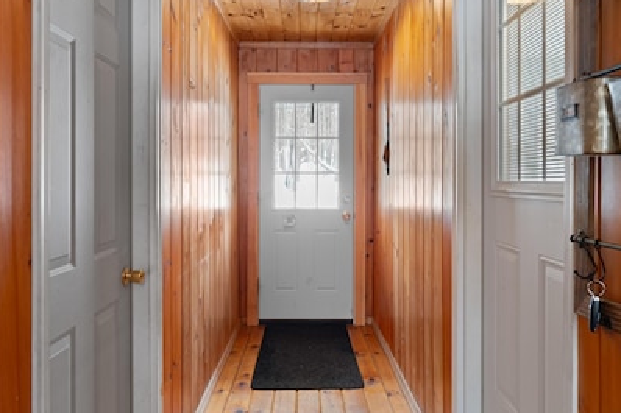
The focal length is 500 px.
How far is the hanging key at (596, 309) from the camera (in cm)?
98.7
